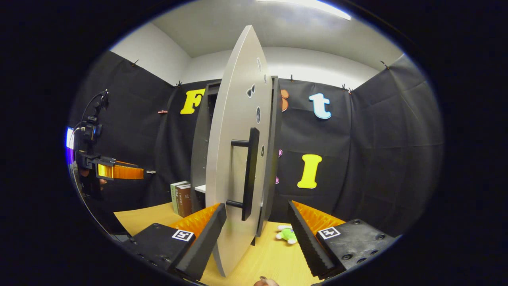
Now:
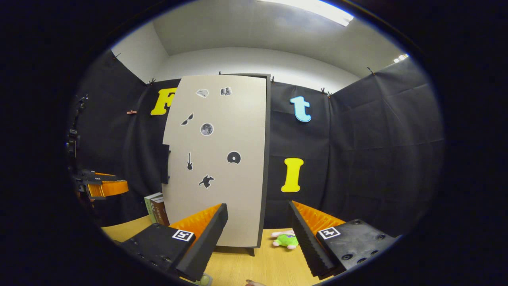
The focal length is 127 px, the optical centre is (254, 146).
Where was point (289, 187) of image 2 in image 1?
[305, 183]
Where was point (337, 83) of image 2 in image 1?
[358, 78]
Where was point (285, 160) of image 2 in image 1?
[303, 156]
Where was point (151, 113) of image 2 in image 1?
[181, 112]
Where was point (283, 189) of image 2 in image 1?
[299, 184]
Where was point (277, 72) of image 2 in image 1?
[296, 69]
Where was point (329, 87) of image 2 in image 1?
[350, 83]
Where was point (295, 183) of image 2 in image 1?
[311, 179]
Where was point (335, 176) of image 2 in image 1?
[353, 175]
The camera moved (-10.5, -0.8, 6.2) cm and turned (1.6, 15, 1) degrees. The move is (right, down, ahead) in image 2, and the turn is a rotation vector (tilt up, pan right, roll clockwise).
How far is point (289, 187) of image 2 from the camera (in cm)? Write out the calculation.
Match in image 1: (305, 183)
Lens distortion: too large to triangulate
Estimated depth ≈ 94.9 cm
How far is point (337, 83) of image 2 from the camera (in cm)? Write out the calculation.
Match in image 1: (358, 78)
Lens distortion: too large to triangulate
Estimated depth ≈ 118.0 cm
